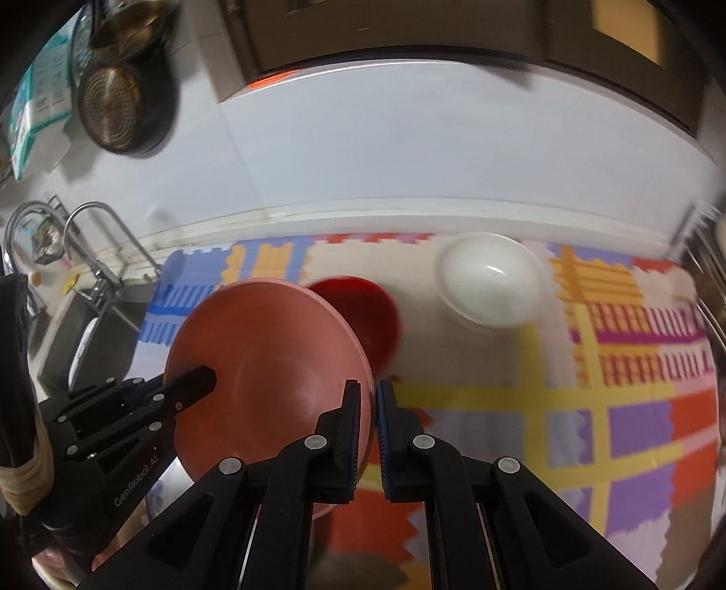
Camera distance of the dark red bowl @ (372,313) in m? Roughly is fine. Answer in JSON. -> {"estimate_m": 0.28}
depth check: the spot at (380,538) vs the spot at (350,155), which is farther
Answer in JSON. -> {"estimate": "spot at (350,155)"}
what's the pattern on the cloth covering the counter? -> It has multicolored blocks with crossing yellow bands and comb-like stripes in purple, orange and blue.
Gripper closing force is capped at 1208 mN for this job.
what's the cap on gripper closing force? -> 1208 mN
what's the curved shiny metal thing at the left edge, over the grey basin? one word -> Faucet
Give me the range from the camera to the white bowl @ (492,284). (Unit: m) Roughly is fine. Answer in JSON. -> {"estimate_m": 0.32}
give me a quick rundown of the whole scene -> A black gripper is in front of a salmon-pink bowl, over a counter covered with a colorful cloth. A red bowl and a white bowl sit further back near the wall. There's a sink with taps on the left and dark pans hanging above it.
